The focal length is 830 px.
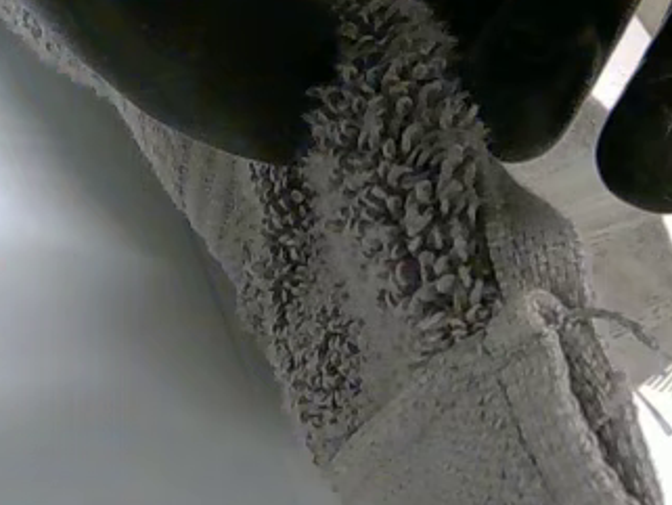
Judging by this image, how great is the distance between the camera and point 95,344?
18.3 cm

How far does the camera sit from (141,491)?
172 millimetres

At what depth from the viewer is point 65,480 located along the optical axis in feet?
0.540

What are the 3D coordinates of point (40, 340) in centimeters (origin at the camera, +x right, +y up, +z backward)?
(-6.1, -1.8, -17.7)

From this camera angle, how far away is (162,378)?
189 mm

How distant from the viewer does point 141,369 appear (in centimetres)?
18.7

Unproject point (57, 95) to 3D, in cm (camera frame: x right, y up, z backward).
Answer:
(-7.0, 4.0, -21.3)

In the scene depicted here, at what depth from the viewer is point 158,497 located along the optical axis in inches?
6.83

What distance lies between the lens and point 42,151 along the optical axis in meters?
0.201

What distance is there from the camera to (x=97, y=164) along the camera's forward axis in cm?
20.9

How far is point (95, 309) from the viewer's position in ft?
0.617

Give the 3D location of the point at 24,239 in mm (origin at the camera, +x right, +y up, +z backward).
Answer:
(-68, 3, -187)

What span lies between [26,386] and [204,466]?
0.133 ft
